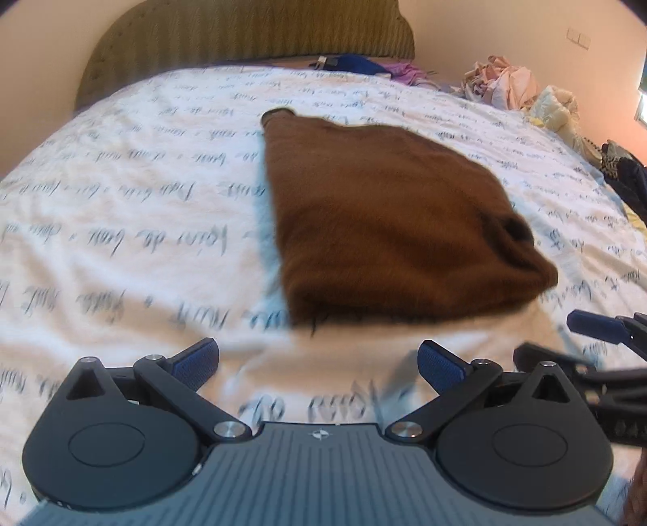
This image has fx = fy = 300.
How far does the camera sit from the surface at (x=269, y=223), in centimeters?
Depth: 22.7 centimeters.
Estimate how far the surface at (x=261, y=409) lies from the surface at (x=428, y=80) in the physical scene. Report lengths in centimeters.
It's about 119.6 centimeters.
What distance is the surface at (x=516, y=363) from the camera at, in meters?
Somewhere near 0.137 meters.
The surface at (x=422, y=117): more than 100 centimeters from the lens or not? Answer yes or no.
no
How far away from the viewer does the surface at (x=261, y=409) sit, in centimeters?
Somewhere near 13.8 centimeters.
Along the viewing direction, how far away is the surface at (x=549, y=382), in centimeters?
The camera is 7.2 centimeters from the surface at (x=549, y=382).
